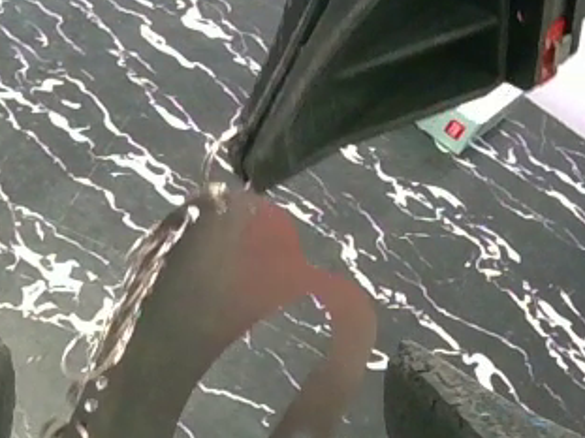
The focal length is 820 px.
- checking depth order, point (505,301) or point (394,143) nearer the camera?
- Point (505,301).
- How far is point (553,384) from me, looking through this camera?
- About 474 millimeters.
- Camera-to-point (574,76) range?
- About 762 millimeters.
